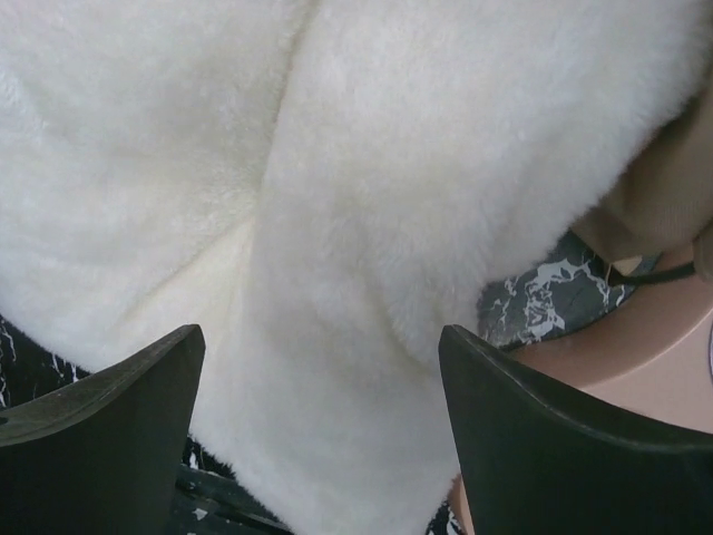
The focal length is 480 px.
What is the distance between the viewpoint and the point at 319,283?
18.1 cm

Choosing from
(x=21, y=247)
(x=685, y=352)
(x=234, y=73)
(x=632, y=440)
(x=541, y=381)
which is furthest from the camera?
(x=685, y=352)

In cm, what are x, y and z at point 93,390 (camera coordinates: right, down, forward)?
(-5.0, 2.4, 8.8)

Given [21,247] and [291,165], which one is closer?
[291,165]

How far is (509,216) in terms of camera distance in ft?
0.487

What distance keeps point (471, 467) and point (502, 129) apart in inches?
3.55

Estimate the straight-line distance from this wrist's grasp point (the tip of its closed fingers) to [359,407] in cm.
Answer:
6.3

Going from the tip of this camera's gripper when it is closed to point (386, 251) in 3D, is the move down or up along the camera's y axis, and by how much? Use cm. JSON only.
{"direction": "up", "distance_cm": 2.7}

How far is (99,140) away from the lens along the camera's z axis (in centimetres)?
19.5

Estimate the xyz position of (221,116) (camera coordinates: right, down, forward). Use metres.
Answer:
(-0.058, -0.064, 0.202)

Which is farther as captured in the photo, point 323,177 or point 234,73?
point 234,73

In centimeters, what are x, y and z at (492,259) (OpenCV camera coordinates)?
(4.3, -0.3, 15.7)

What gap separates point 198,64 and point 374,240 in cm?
10.1

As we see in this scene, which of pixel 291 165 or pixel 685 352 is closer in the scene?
pixel 291 165

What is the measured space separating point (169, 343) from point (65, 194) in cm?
12.8

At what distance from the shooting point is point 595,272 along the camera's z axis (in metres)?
0.299

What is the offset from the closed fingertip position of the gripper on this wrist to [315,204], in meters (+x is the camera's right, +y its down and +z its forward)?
(-0.003, -0.044, 0.022)

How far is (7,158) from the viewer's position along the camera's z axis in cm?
20.0

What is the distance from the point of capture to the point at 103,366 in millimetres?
256

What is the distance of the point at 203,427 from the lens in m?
0.264

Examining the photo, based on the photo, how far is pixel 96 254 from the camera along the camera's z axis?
8.72 inches

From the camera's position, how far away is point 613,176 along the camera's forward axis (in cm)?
14.2

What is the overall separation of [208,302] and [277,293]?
0.221ft

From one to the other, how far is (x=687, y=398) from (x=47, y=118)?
0.327m

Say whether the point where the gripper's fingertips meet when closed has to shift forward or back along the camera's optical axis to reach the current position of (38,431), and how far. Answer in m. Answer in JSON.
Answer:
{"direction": "back", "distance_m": 0.084}

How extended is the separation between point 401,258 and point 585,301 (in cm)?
19.1

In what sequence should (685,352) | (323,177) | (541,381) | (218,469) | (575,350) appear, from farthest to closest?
(218,469), (575,350), (685,352), (323,177), (541,381)
